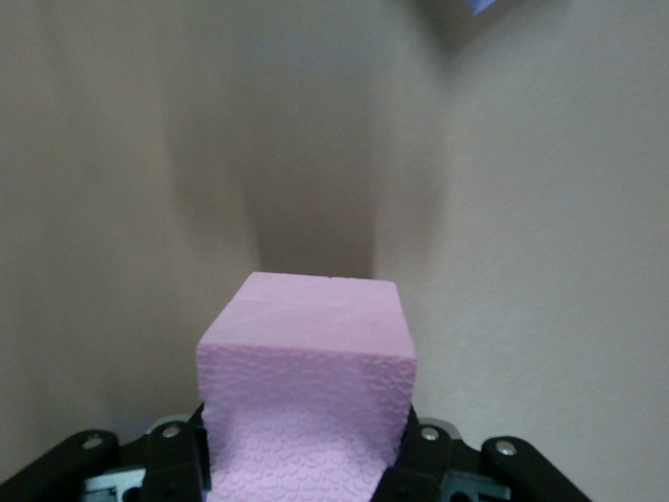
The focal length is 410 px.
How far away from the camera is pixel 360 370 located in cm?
10.7

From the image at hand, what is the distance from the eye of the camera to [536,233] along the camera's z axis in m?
0.20

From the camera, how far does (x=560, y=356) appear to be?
0.21 m

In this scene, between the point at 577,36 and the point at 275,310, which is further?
the point at 577,36

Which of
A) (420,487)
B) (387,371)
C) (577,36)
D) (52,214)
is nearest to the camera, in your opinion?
(420,487)

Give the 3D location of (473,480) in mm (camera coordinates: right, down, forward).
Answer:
(35, 58, 103)

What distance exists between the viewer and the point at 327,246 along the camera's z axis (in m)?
0.22

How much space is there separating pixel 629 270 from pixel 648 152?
5.6 centimetres

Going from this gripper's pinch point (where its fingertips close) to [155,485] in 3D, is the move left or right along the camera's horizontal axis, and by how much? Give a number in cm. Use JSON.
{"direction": "left", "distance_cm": 2.8}

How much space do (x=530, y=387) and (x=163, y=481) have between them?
7.66 inches

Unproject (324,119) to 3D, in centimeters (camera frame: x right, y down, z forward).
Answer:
(-0.7, -7.0, 20.8)

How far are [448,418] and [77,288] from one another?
0.24 metres

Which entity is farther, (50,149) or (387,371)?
(50,149)

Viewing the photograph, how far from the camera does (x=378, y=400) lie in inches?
4.31

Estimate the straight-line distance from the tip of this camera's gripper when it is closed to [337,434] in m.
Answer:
0.06

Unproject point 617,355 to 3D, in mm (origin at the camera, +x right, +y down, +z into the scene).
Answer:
(144, 51, 206)

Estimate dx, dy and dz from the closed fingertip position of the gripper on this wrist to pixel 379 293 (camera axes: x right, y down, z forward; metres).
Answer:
(0.026, -0.048, -0.013)

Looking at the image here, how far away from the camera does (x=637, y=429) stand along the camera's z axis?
212 mm

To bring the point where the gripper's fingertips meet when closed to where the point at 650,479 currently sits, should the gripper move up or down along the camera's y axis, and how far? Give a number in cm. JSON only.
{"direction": "down", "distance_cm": 5.8}

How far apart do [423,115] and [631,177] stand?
0.10 meters

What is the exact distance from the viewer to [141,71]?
0.22 metres

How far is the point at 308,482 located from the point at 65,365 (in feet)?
0.76

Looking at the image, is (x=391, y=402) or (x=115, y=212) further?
(x=115, y=212)

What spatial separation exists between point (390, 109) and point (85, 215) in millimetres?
190

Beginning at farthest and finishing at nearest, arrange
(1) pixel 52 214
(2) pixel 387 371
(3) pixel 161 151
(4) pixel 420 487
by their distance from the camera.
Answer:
(1) pixel 52 214
(3) pixel 161 151
(2) pixel 387 371
(4) pixel 420 487

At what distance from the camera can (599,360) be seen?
0.684 feet

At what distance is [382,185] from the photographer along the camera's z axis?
0.21 m
